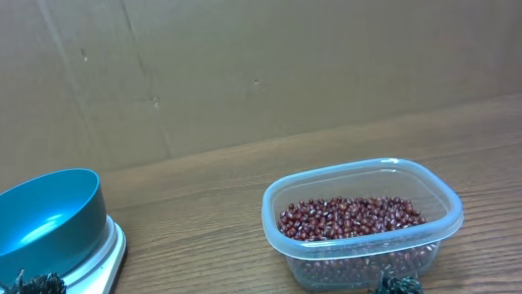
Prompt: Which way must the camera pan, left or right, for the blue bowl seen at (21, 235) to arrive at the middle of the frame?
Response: left

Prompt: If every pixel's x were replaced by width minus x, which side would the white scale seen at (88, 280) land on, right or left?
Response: right

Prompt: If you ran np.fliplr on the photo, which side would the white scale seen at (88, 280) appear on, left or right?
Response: right

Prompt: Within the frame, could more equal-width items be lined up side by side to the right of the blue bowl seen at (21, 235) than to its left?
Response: yes

